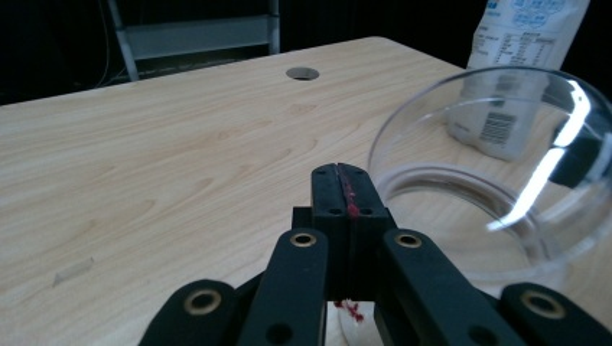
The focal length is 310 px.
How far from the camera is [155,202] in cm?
25.3

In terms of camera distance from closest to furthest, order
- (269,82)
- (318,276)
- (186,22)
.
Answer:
1. (318,276)
2. (269,82)
3. (186,22)

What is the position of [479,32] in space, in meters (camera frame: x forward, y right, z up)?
(0.293, 0.163, 0.133)

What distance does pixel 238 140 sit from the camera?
325mm

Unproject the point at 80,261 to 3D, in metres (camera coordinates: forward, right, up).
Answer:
(0.208, -0.152, -0.059)

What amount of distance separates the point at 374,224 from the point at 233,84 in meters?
0.39

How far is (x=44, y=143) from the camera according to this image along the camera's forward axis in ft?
0.99

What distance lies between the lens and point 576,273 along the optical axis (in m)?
0.22

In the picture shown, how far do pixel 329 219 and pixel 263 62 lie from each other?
455 millimetres

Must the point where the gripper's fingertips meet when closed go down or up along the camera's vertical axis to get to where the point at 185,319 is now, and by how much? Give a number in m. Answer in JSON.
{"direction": "down", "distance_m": 0.017}

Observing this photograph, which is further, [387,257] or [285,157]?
[285,157]

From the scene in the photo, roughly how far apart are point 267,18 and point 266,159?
1.57 metres

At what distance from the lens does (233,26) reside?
1582mm

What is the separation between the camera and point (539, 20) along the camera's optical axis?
26.4cm

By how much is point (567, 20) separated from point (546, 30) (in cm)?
1.4

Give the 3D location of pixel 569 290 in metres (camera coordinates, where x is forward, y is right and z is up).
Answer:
(0.213, 0.180, -0.080)

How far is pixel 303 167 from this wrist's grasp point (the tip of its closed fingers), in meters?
0.18

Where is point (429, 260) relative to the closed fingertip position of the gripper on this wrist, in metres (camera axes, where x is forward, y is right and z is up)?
(-0.049, 0.016, -0.010)

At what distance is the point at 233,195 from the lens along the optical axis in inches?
10.43

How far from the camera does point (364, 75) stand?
1.558ft

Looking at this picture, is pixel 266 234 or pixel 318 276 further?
pixel 266 234

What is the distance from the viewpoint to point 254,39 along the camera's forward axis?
1675 millimetres

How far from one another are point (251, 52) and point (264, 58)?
1.34 m

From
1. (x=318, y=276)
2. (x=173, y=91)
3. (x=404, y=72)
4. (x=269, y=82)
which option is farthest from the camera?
(x=404, y=72)

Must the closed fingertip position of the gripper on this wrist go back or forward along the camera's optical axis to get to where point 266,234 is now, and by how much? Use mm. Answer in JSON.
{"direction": "forward", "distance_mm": 122}

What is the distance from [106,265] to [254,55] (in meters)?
1.70

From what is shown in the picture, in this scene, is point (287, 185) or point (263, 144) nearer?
point (287, 185)
